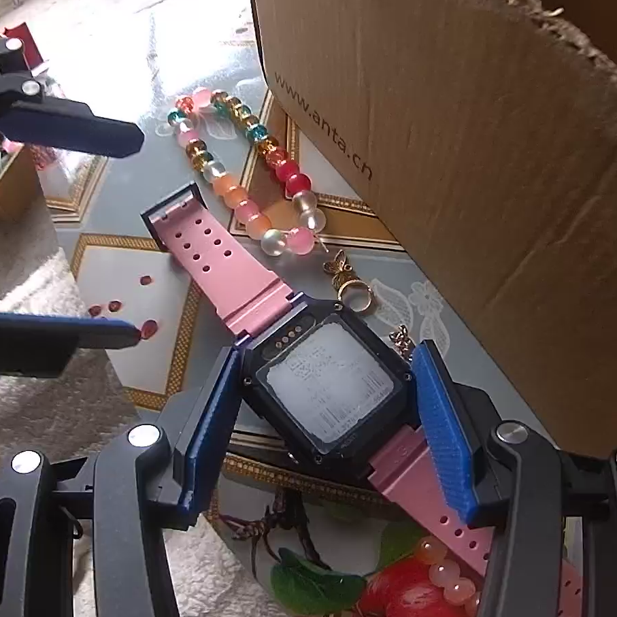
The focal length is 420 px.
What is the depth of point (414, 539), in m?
0.110
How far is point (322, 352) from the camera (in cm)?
11.5
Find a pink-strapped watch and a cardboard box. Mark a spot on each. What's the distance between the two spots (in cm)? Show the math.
Pink-strapped watch: pixel (323, 379), depth ~ 11.1 cm
Cardboard box: pixel (595, 225), depth ~ 7.1 cm
Offset in the image plane ~ 6.8 cm
Depth offset = 11.1 - 7.1 = 4.0 cm
Total distance = sqrt(offset in the image plane**2 + depth offset**2) = sqrt(6.8**2 + 4.0**2) = 7.9 cm
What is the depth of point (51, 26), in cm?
128.7
